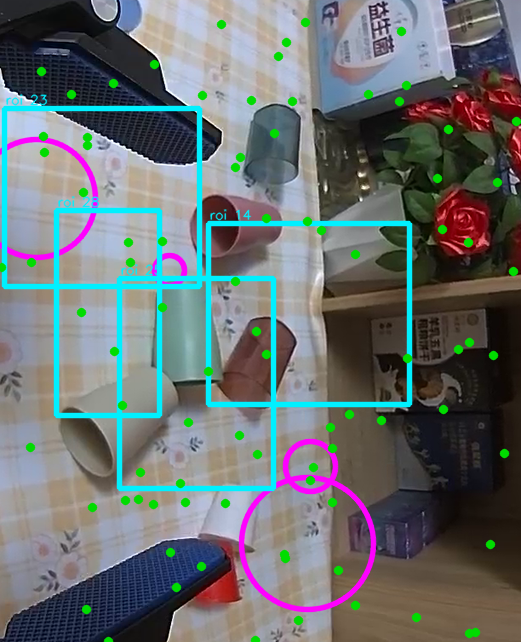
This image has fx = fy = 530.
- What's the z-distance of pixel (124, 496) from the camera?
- approx. 48.3 centimetres
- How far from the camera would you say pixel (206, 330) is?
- approx. 50.8 centimetres
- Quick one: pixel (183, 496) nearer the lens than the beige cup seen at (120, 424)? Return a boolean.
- false
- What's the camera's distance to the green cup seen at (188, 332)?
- approx. 49.9 centimetres
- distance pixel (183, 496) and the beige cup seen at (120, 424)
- approx. 16.0 centimetres
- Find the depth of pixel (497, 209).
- approx. 55.1 centimetres
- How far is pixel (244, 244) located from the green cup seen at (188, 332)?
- approx. 12.8 centimetres
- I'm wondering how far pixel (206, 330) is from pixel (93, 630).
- approx. 44.0 centimetres
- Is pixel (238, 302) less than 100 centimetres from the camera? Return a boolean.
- true
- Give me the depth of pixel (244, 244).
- approx. 57.0 centimetres
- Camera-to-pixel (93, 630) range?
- approx. 7.0 centimetres
